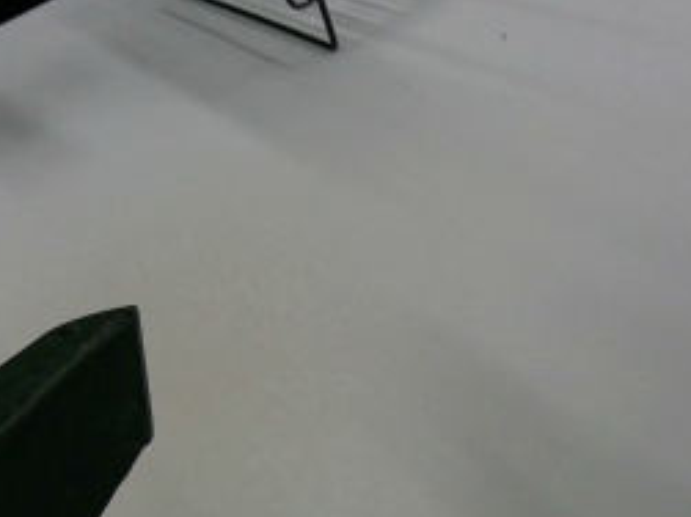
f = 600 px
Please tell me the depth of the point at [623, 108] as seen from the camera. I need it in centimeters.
26.3 centimeters.
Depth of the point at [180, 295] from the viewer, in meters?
0.253 meters.
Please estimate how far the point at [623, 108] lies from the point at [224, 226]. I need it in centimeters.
18.8 centimeters.
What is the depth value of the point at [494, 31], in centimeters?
33.3 centimeters.
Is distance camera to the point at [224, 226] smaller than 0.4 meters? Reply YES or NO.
YES.
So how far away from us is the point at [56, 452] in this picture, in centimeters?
7.0 centimeters.
